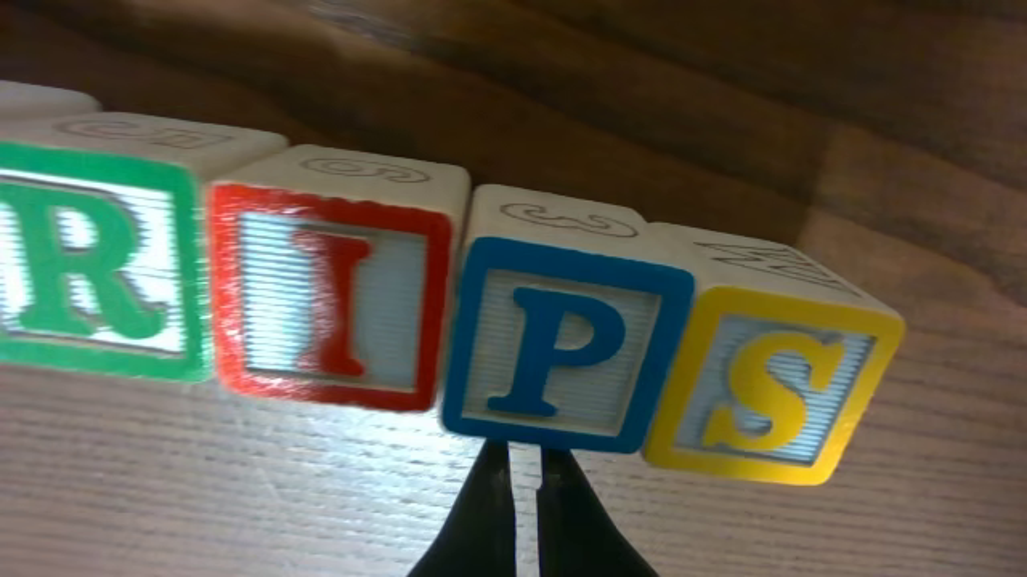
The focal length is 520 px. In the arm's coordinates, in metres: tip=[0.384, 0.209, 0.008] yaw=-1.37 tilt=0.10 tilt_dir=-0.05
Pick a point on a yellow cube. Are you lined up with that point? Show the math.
Yellow cube: at (793, 337)
Where the gripper would land: (505, 426)
Error right in the picture ≈ 0.037 m
Error up in the picture ≈ 0.035 m
Picture right, in the arm's axes = (cos(yaw), sin(yaw)) = (cos(-1.37), sin(-1.37)) = (0.199, -0.980)
Picture up, in the arm's axes = (-sin(yaw), cos(yaw)) = (0.980, 0.199)
Move = error right × picture right + error up × picture up = 0.037 × (0.199, -0.980) + 0.035 × (0.980, 0.199) = (0.042, -0.029) m
Target = tip + move = (0.384, 0.209) + (0.042, -0.029) = (0.426, 0.180) m
Distance to move = √(0.042² + (-0.029)²) = 0.051 m
Lined up (within 0.02 m)? 0.051 ≥ 0.02, so no
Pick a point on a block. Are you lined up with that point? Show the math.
Block: at (575, 302)
Where the gripper would land: (505, 426)
Error right in the picture ≈ 0.007 m
Error up in the picture ≈ 0.040 m
Picture right, in the arm's axes = (cos(yaw), sin(yaw)) = (cos(-1.37), sin(-1.37)) = (0.199, -0.980)
Picture up, in the arm's axes = (-sin(yaw), cos(yaw)) = (0.980, 0.199)
Move = error right × picture right + error up × picture up = 0.007 × (0.199, -0.980) + 0.040 × (0.980, 0.199) = (0.041, 0.001) m
Target = tip + move = (0.384, 0.209) + (0.041, 0.001) = (0.425, 0.210) m
Distance to move = √(0.041² + 0.001²) = 0.041 m
Lined up (within 0.02 m)? 0.041 ≥ 0.02, so no
